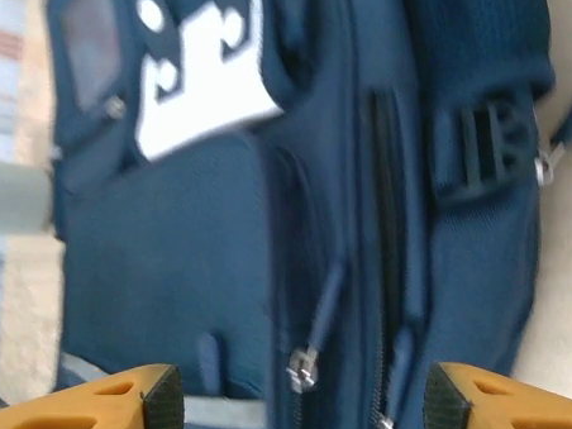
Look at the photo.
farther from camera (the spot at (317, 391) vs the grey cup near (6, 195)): grey cup near (6, 195)
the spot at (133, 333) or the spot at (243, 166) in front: spot at (243, 166)
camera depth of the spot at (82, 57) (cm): 36.0
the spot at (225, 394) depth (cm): 19.2
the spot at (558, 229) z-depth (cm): 17.9
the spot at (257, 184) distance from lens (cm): 17.6
